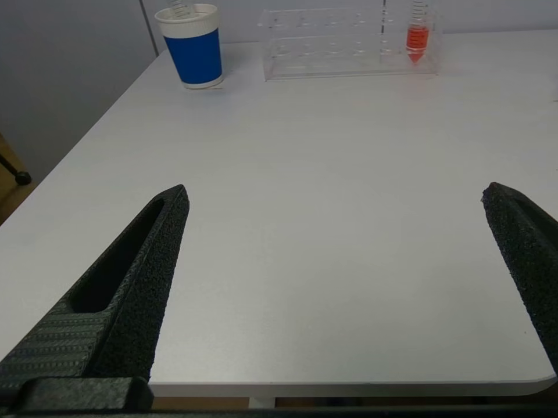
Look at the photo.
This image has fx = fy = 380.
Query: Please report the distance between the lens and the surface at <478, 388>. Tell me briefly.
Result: The depth is 19.5 centimeters.
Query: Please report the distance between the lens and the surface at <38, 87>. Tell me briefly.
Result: The depth is 82.2 centimeters.
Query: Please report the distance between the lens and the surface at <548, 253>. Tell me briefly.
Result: The depth is 8.3 centimeters.
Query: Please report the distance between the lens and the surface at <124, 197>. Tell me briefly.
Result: The depth is 35.8 centimeters.
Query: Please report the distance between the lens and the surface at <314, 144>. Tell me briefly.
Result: The depth is 38.8 centimeters.
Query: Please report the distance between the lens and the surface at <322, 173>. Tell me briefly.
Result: The depth is 35.0 centimeters.
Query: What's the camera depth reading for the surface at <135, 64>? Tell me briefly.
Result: Maybe 75.2 centimeters.
